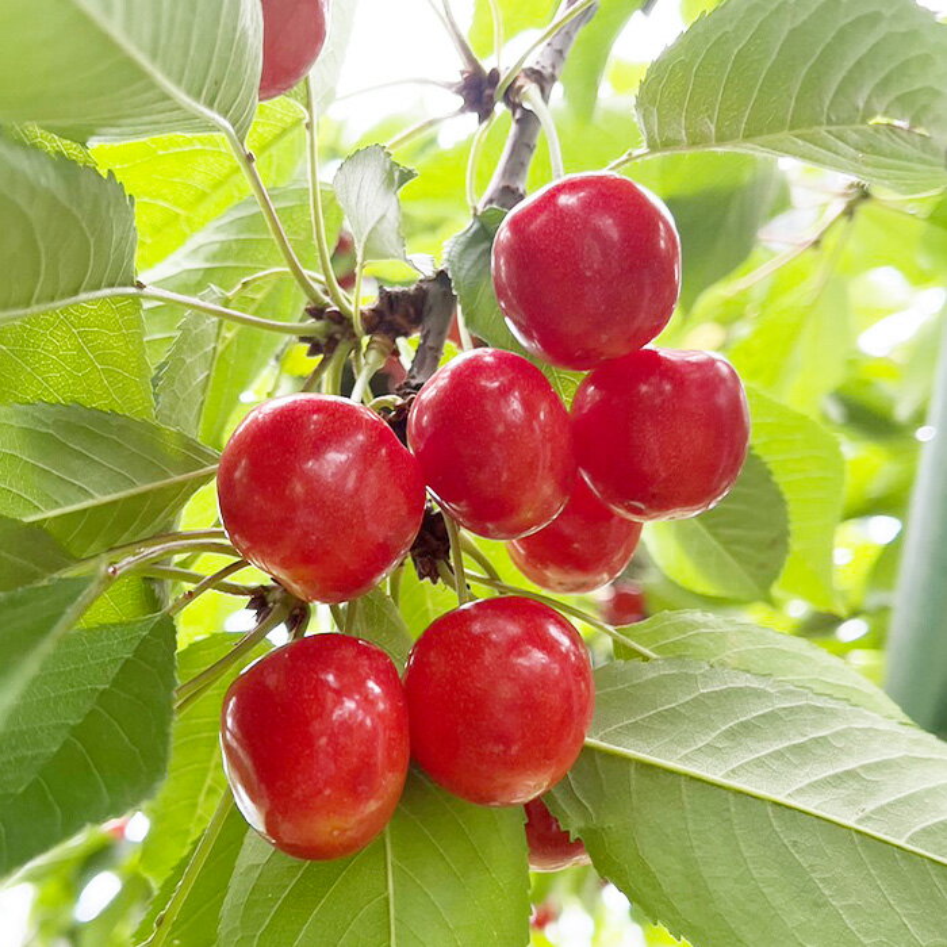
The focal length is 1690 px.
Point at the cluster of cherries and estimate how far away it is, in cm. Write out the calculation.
Pixel: (489, 487)
Edge pixels: (283, 850), (662, 206)
Apparent size = sqrt((662 - 283)^2 + (850 - 206)^2) = 747 px
Physical size: about 7.7 cm
Depth = focal length * physical size / apparent size = 1690 * 7.7 / 747 = 17.4 cm
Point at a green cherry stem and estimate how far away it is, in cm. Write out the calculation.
Pixel: (567, 610)
Edge pixels: (468, 572), (656, 655)
Apparent size = sqrt((656 - 468)^2 + (655 - 572)^2) = 206 px
Physical size: about 2.6 cm
Depth = focal length * physical size / apparent size = 1690 * 2.6 / 206 = 21.3 cm
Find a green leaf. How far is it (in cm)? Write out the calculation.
Pixel: (760, 655)
Edge pixels: (628, 628), (907, 717)
Apparent size = sqrt((907 - 628)^2 + (717 - 628)^2) = 293 px
Physical size: about 3.7 cm
Depth = focal length * physical size / apparent size = 1690 * 3.7 / 293 = 21.3 cm
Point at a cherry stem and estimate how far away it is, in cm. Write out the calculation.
Pixel: (318, 206)
Edge pixels: (307, 79), (340, 311)
Apparent size = sqrt((340 - 307)^2 + (311 - 79)^2) = 234 px
Physical size: about 2.9 cm
Depth = focal length * physical size / apparent size = 1690 * 2.9 / 234 = 20.9 cm
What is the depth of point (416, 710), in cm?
17.4
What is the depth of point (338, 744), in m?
0.17
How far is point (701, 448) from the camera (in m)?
0.19
